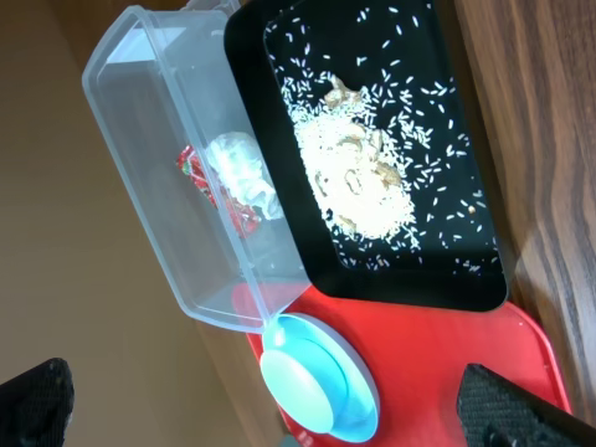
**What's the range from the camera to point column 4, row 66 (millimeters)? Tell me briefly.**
From the lens, point column 4, row 66 is about 586 millimeters away.

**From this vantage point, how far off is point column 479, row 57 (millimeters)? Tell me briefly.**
Point column 479, row 57 has a depth from the camera of 265 millimeters.

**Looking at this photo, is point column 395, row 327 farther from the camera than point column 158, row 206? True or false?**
false

